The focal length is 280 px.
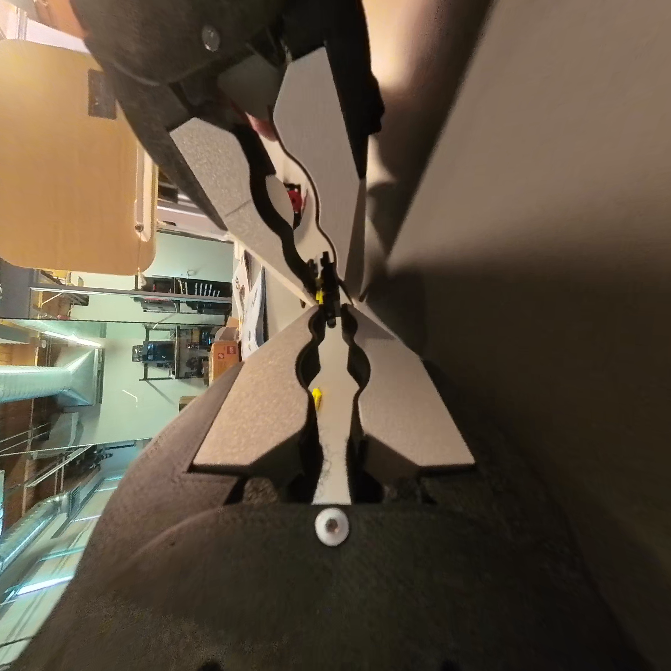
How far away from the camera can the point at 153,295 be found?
3.615 metres

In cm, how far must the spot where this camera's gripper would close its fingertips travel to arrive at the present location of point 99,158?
56.1

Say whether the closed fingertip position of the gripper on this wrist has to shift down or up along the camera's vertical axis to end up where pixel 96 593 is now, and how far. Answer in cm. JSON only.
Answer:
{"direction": "down", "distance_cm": 5.7}

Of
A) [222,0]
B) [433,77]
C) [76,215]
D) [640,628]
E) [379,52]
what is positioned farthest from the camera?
[76,215]

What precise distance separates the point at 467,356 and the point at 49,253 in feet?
2.091

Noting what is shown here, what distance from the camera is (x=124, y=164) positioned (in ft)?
1.523

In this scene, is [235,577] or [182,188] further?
[182,188]

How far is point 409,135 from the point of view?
0.417 ft

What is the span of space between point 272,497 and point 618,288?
0.289ft

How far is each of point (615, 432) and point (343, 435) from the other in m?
0.130

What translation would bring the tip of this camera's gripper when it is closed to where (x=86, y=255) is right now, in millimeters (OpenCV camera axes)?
(-412, -116, 312)

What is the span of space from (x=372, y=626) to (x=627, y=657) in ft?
0.121

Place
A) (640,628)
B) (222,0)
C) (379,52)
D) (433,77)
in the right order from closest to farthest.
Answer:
(640,628), (222,0), (433,77), (379,52)

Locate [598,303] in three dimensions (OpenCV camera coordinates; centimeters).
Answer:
(6.2, -0.7, 6.6)

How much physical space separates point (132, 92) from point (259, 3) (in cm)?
5.6

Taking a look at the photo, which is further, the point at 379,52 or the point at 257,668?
the point at 379,52

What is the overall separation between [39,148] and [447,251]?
0.663 m

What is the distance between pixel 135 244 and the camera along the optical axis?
0.475 meters

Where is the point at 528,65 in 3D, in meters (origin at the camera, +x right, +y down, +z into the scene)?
(0.056, -0.078, 0.082)

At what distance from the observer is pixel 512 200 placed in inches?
3.34

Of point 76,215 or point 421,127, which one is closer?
point 421,127

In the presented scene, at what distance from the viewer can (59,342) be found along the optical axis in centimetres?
472.4

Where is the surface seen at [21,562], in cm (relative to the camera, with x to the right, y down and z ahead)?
(-445.0, 320.8, 398.5)

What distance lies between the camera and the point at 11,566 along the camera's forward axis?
3.825 m

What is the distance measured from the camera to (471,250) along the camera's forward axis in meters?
0.097

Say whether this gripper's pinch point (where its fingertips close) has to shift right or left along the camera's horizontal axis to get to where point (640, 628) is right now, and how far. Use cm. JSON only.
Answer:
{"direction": "right", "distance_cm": 6.3}

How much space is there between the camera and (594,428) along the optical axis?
0.066 meters
